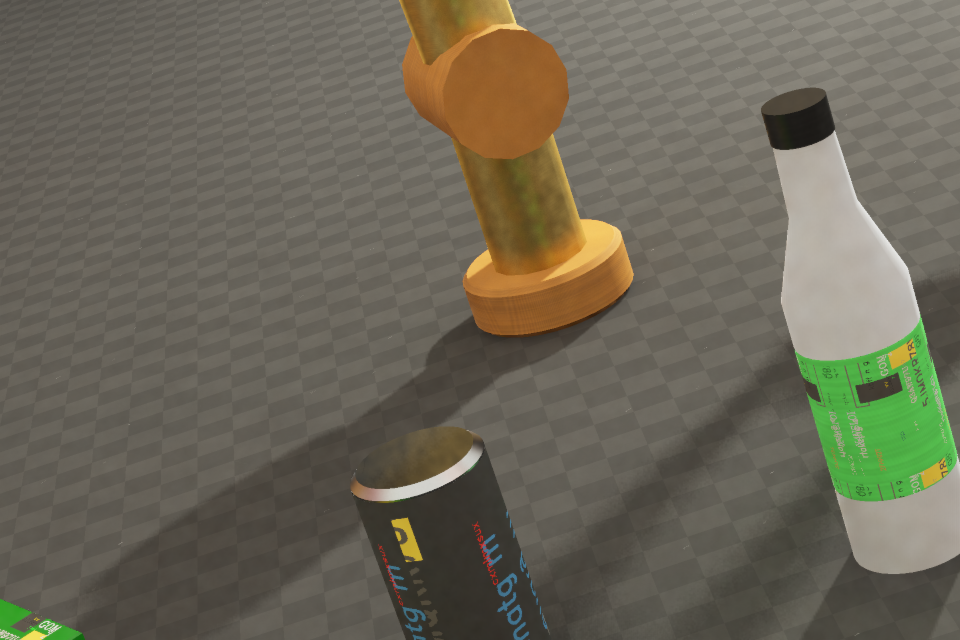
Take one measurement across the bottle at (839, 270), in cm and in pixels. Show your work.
True size ≈ 23.5 cm
Endpoints: (791, 91), (921, 569)
Apparent size = √((921 - 791)² + (569 - 91)²) = 495 px
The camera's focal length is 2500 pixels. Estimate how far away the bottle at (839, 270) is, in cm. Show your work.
Depth = focal length · true size / apparent size = 2500 · 23.5 / 495 = 118.7 cm
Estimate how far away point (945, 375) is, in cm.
135.4
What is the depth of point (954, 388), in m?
1.337
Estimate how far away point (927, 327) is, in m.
1.416
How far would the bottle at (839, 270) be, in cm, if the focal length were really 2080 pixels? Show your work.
Depth = focal length · true size / apparent size = 2080 · 23.5 / 495 = 98.7 cm
